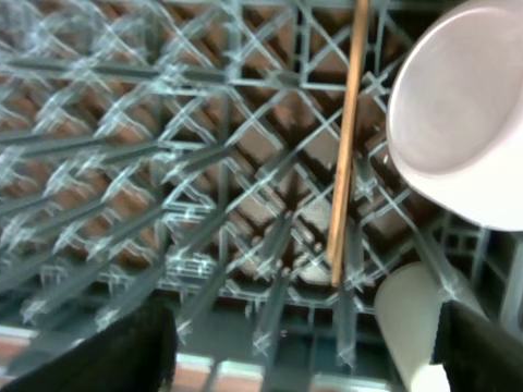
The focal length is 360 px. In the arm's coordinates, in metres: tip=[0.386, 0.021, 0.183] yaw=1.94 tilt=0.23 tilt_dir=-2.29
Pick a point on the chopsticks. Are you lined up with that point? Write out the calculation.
Chopsticks: at (345, 141)
Spot straight below the gripper: (325, 182)
Gap right in the picture ≈ 0.014 m
Gap up in the picture ≈ 0.032 m
Picture right, in the arm's axes = (cos(yaw), sin(yaw)) = (cos(1.94), sin(1.94)) = (-0.361, 0.933)
Picture up, in the arm's axes = (-sin(yaw), cos(yaw)) = (-0.933, -0.361)
Move = gap right × picture right + gap up × picture up = 0.014 × (-0.361, 0.933) + 0.032 × (-0.933, -0.361) = (-0.035, 0.002) m
Goal = tip + move = (0.386, 0.021) + (-0.035, 0.002) = (0.351, 0.023) m
Length of the move = √((-0.035)² + 0.002²) = 0.035 m
Lined up (within 0.02 m)? 0.035 ≥ 0.02, so no
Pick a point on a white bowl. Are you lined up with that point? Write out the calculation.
White bowl: at (515, 109)
Spot straight below the gripper: (325, 182)
Gap right in the picture ≈ 0.078 m
Gap up in the picture ≈ 0.055 m
Picture right, in the arm's axes = (cos(yaw), sin(yaw)) = (cos(1.94), sin(1.94)) = (-0.361, 0.933)
Picture up, in the arm's axes = (-sin(yaw), cos(yaw)) = (-0.933, -0.361)
Move = gap right × picture right + gap up × picture up = 0.078 × (-0.361, 0.933) + 0.055 × (-0.933, -0.361) = (-0.079, 0.053) m
Goal = tip + move = (0.386, 0.021) + (-0.079, 0.053) = (0.307, 0.074) m
Length of the move = √((-0.079)² + 0.053²) = 0.095 m
Lined up (within 0.02 m)? 0.095 ≥ 0.02, so no
